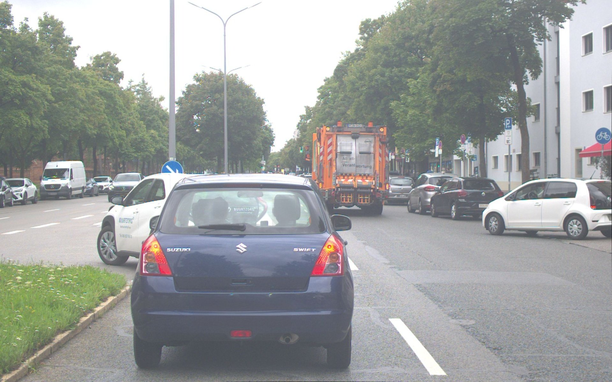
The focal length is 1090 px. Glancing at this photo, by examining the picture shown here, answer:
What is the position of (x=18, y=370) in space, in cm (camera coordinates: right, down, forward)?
(-200, 128, 767)

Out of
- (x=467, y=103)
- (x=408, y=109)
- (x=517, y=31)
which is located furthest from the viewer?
(x=408, y=109)

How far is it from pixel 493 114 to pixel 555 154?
21480mm

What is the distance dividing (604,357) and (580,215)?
17.4 metres

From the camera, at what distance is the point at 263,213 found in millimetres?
7905

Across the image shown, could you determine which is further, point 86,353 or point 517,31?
point 517,31

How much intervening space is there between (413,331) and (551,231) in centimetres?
1664

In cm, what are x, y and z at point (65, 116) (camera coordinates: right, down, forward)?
(-1600, -474, 7340)

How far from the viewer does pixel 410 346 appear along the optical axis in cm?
971

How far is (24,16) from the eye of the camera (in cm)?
6069

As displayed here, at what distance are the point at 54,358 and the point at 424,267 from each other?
1003cm

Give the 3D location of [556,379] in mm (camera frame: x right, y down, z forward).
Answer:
(1893, 1436, 8193)

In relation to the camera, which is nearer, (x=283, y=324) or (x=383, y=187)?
(x=283, y=324)

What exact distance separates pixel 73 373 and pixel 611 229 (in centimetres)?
1942

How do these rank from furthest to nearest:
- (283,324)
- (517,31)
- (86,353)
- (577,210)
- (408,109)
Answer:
(408,109)
(517,31)
(577,210)
(86,353)
(283,324)

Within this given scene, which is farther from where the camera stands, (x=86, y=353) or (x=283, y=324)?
(x=86, y=353)

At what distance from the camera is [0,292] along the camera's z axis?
34.4 ft

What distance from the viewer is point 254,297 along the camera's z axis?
25.9 ft

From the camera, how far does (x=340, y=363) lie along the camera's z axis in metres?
8.19

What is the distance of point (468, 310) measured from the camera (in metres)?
12.4

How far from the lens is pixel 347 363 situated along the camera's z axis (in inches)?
320

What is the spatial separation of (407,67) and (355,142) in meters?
24.3

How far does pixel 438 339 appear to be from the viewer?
1016 cm
